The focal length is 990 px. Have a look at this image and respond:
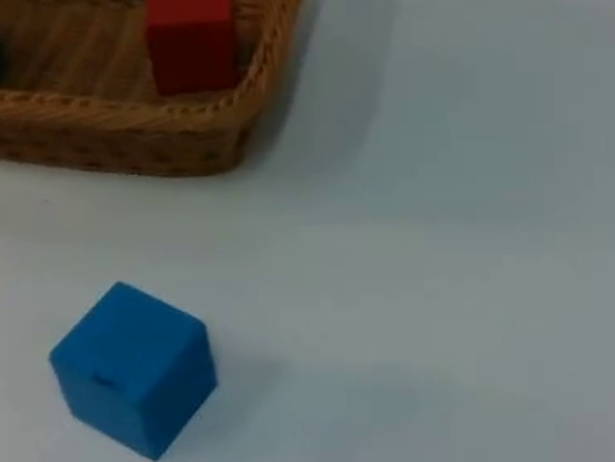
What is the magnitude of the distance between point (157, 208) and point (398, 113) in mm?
154

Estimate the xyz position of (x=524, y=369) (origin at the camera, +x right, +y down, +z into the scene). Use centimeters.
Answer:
(10.1, 6.5, 46.2)

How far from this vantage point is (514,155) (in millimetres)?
560

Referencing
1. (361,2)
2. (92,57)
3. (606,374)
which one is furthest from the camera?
(361,2)

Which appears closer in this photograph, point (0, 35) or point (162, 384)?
point (162, 384)

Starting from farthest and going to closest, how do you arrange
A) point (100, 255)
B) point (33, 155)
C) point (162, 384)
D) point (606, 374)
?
point (33, 155) → point (100, 255) → point (606, 374) → point (162, 384)

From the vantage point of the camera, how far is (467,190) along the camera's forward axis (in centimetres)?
54.4

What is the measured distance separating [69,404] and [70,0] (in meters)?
0.319

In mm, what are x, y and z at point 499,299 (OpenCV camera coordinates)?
(95, 34, 491)

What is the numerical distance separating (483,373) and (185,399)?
0.139 meters

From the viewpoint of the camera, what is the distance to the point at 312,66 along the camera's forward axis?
2.050 ft

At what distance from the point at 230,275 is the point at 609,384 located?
0.192 m

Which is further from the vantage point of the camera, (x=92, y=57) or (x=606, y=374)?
(x=92, y=57)

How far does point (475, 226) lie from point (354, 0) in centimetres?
21.5

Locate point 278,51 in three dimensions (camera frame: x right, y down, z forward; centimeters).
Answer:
(-1.6, -9.4, 52.9)

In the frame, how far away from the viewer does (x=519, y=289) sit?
495 mm

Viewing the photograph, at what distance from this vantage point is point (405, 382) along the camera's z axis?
46.0cm

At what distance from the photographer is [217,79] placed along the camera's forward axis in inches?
23.01

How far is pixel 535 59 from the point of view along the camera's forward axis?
2.025 ft

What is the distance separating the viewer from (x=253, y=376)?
1.533 ft

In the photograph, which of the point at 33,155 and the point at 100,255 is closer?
the point at 100,255

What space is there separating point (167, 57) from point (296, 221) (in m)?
0.124

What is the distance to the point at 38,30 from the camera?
0.647 m
